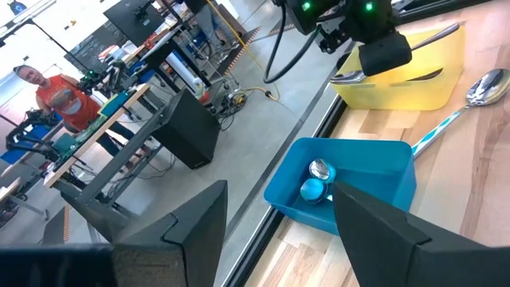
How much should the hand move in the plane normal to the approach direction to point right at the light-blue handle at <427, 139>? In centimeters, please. right 22.5, down 5.8
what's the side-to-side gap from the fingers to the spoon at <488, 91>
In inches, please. right 11.9
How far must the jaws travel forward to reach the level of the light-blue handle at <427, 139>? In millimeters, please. 241
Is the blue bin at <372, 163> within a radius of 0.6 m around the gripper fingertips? Yes
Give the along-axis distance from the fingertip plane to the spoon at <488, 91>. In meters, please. 0.255
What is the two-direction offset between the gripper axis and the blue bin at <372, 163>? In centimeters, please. right 15.4, down 9.4
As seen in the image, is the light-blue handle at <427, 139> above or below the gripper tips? Above
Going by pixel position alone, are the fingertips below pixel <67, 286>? No
